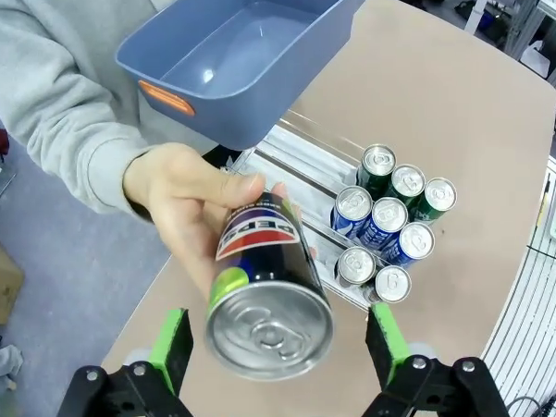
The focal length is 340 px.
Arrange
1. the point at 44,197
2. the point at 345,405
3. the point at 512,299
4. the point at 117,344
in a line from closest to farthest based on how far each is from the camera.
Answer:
the point at 345,405 → the point at 117,344 → the point at 512,299 → the point at 44,197

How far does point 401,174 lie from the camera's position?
464mm

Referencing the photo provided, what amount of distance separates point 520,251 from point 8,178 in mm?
2709

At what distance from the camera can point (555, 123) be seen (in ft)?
4.634

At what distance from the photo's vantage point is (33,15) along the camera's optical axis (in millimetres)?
286

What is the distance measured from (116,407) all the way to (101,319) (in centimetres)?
166.6

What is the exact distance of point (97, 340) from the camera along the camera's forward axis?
4.594 feet

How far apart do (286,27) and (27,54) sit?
0.362 meters

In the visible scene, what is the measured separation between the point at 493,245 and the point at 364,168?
32.6 centimetres

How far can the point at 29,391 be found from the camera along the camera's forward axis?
131.0cm

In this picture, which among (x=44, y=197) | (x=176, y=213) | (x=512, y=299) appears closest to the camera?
(x=176, y=213)

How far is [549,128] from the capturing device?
0.609 metres

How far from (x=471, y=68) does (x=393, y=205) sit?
1.693ft

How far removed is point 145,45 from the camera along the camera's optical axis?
37.1cm

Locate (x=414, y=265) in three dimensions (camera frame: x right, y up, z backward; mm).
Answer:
(245, -103, -558)

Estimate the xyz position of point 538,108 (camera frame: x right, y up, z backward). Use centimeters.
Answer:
(65.8, 25.2, -62.8)

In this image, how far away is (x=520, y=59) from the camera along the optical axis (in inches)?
53.92

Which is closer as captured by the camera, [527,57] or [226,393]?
[226,393]

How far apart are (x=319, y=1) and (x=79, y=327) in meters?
1.745

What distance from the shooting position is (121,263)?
1.527 m

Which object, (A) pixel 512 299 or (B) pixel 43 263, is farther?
(B) pixel 43 263

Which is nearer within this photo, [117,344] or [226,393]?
[226,393]

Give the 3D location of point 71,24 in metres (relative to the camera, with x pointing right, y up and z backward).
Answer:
(-0.271, 0.241, -0.329)
